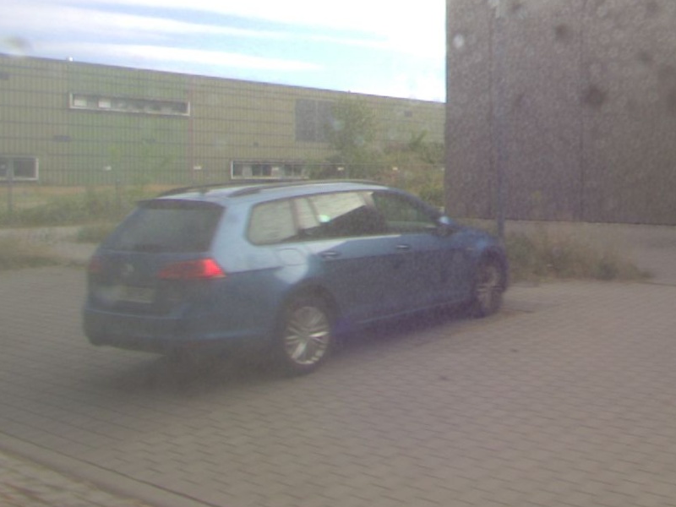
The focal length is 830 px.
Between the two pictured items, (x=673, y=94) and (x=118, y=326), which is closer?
(x=118, y=326)

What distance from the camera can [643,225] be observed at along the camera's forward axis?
58.9 ft

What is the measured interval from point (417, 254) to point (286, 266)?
1.54 m

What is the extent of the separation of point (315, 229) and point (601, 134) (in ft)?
44.2

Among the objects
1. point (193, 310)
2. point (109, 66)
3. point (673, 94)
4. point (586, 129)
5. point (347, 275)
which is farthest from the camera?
point (109, 66)

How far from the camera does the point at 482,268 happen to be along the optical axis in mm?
8726

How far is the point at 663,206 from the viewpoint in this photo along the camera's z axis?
17627 millimetres

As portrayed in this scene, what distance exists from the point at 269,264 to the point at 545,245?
6470mm

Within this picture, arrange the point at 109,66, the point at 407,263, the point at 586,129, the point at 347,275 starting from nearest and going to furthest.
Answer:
the point at 347,275
the point at 407,263
the point at 586,129
the point at 109,66

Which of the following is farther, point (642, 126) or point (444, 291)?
point (642, 126)

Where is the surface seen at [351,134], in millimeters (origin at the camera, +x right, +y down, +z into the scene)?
(1233, -9613, 70757)

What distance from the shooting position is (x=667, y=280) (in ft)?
34.3

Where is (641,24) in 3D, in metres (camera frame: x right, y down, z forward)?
(6.86, -4.98, 17.68)

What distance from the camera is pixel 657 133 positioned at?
17.6 meters

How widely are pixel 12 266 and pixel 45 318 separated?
5549mm

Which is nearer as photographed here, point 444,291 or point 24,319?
point 444,291

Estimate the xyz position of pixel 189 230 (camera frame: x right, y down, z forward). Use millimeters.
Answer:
(-1052, -179, 6572)

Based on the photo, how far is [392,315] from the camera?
7631 millimetres

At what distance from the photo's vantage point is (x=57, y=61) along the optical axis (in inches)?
2825

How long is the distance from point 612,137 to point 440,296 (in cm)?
1196

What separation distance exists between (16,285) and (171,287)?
7515 mm

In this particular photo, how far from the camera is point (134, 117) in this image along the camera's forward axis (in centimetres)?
7662

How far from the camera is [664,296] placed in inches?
363
